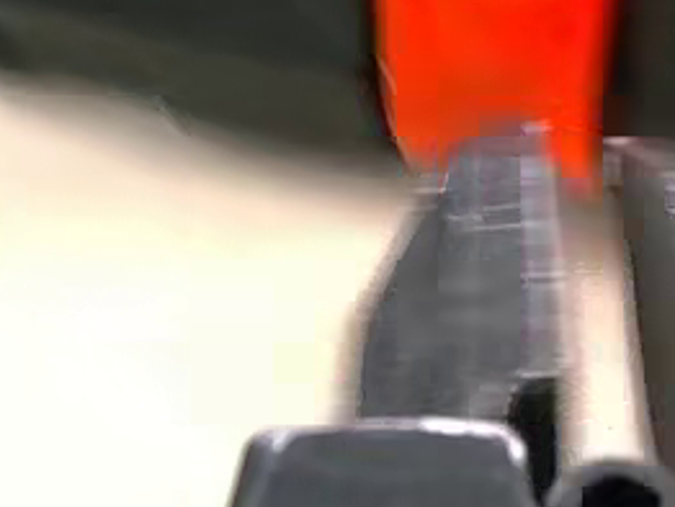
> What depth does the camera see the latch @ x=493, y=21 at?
12.3 centimeters
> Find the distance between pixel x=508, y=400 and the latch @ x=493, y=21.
6.9 centimeters
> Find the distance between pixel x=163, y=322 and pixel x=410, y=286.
9.0 centimeters
